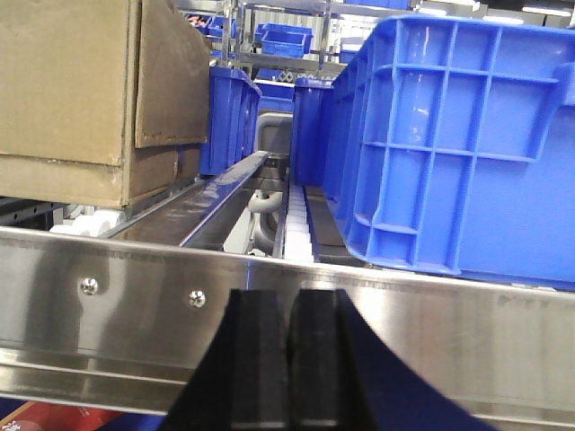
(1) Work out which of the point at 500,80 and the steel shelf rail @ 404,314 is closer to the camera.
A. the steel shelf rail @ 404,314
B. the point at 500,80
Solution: A
